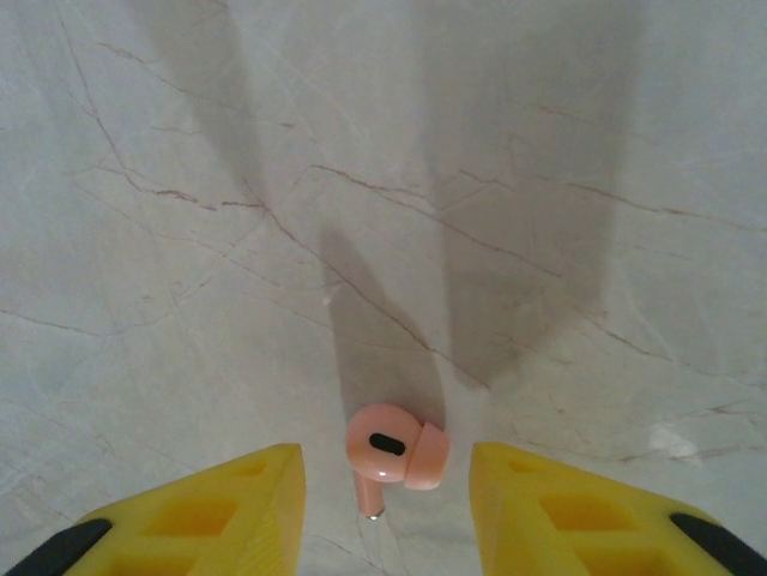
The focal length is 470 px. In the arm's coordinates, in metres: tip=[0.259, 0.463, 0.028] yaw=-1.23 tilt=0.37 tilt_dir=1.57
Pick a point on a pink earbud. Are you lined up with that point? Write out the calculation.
Pink earbud: at (390, 449)
Where the gripper would land: (388, 460)
Gap right in the image: about 0.000 m
Gap up in the image: about 0.002 m
Image right, in the arm's axes = (cos(yaw), sin(yaw)) = (cos(-1.23), sin(-1.23)) = (0.334, -0.942)
Image up, in the arm's axes = (-sin(yaw), cos(yaw)) = (0.942, 0.334)
Move = gap right * image right + gap up * image up = 0.000 * (0.334, -0.942) + 0.002 * (0.942, 0.334) = (0.002, 0.001) m
Goal = tip + move = (0.259, 0.463) + (0.002, 0.001) = (0.261, 0.464) m
Length of the move = sqrt(0.002^2 + 0.001^2) = 0.002 m
Lined up (within 0.02 m)? 0.002 < 0.02, so yes
